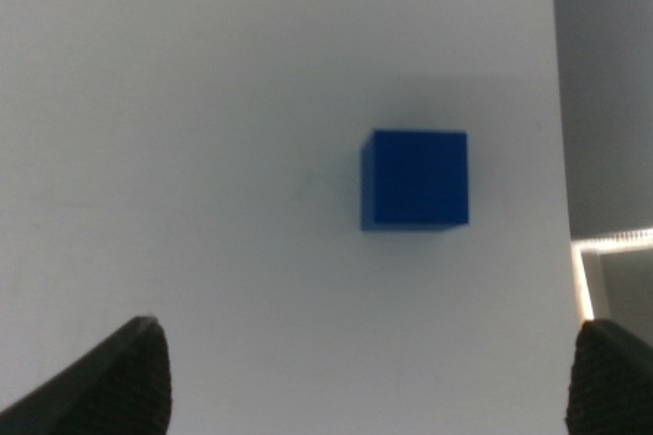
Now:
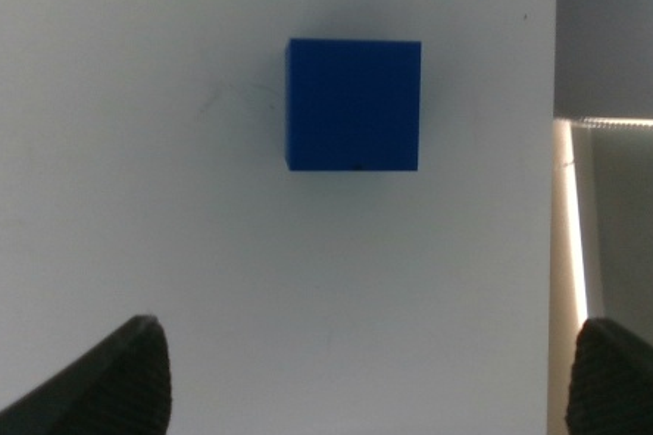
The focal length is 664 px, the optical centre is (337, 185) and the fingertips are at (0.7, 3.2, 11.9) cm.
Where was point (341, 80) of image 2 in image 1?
[411, 156]
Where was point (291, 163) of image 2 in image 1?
[374, 218]
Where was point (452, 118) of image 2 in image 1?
[488, 198]
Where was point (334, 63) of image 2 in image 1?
[406, 145]
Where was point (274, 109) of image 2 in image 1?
[351, 191]
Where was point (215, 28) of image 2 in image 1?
[309, 133]
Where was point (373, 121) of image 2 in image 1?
[435, 185]
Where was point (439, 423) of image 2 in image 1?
out of view
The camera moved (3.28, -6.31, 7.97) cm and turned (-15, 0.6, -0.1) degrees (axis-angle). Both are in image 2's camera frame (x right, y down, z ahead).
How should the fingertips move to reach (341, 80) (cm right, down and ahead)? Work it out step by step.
In image 1: (411, 156)
Lens distortion: small
Without the rotation = (411, 156) rotated by (15, -0.6, 0.1) degrees = (407, -24)
Parallax in y = -24 - 80 = -104 px
Pixels from centre = -24 - 185 = -209 px
Depth = (focal length * move down - pixels from centre * move ahead) / parallax = (664 * (-6.31) - (-209) * 7.97) / (-104) = (-4189.84 - (-1665.73)) / (-104) = -2524.11 / (-104) = 24.3 cm
Right of the camera = (x - centre x) * depth / focal length = (341 - 337) * 24.3 / 664 = 0.1 cm
Down from the camera = (y - centre y) * depth / focal length = (80 - 185) * 24.3 / 664 = -3.8 cm
Offset = (right, down, depth) - fingertips = (0.1, -3.8, 24.3) - (0.7, 3.2, 11.9) = (-0.6, -7.0, 12.4) cm
Between the fingers? no
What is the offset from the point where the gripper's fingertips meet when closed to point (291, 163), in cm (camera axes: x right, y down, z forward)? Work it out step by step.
In image 1: (374, 218)
Lens distortion: small
Without the rotation = (374, 218) rotated by (15, -0.6, 0.1) degrees = (368, 42)
Parallax in y = 42 - 163 = -121 px
Pixels from centre = 42 - 185 = -143 px
Depth = (focal length * move down - pixels from centre * move ahead) / parallax = (664 * (-6.31) - (-143) * 7.97) / (-121) = (-4189.84 - (-1139.71)) / (-121) = -3050.13 / (-121) = 25.2 cm
Right of the camera = (x - centre x) * depth / focal length = (291 - 337) * 25.2 / 664 = -1.7 cm
Down from the camera = (y - centre y) * depth / focal length = (163 - 185) * 25.2 / 664 = -0.8 cm
Offset = (right, down, depth) - fingertips = (-1.7, -0.8, 25.2) - (0.7, 3.2, 11.9) = (-2.4, -4.0, 13.3) cm
Between the fingers? no
